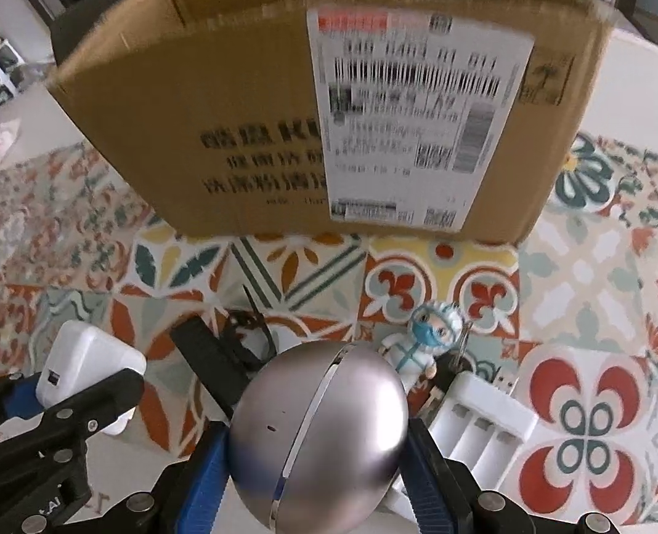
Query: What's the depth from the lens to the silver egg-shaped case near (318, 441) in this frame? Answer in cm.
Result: roughly 9.2 centimetres
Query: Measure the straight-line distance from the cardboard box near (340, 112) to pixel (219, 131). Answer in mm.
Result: roughly 55 millimetres
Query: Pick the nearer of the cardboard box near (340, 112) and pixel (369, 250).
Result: the cardboard box near (340, 112)
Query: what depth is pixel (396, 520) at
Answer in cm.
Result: roughly 15.5 centimetres
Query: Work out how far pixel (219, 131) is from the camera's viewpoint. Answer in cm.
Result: roughly 16.0 centimetres
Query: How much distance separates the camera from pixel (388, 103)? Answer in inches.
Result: roughly 5.4 inches
